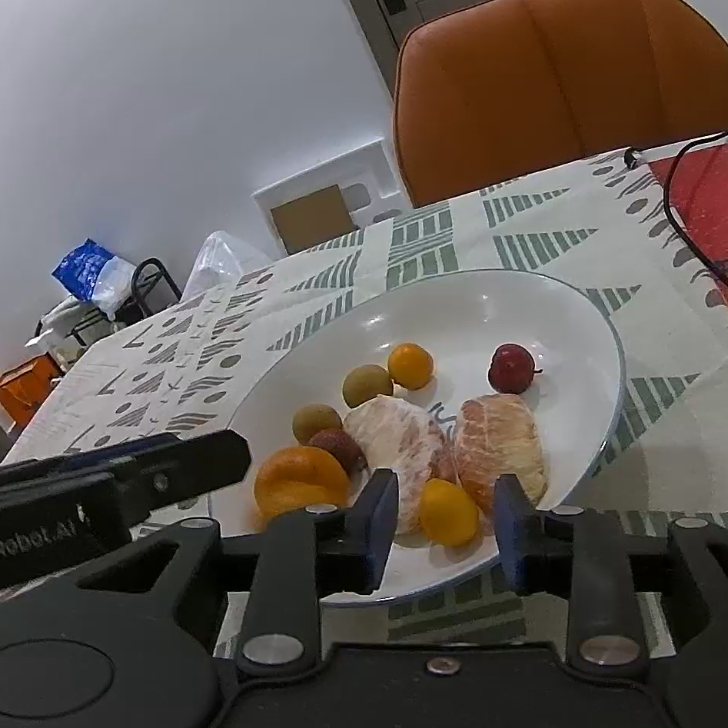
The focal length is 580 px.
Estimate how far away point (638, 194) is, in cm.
39.0
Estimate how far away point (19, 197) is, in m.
1.713
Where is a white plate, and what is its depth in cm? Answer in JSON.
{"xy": [471, 313], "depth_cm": 31.9}
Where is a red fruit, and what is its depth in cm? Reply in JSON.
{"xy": [513, 368], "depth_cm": 27.2}
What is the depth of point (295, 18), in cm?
143.1
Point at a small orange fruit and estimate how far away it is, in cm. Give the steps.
Location: (446, 506)
Edge pixels: (448, 482), (448, 546)
Apparent size = 546 - 482 = 64 px
Physical size: about 2.5 cm
Depth = focal length * physical size / apparent size = 580 * 2.5 / 64 = 22.7 cm
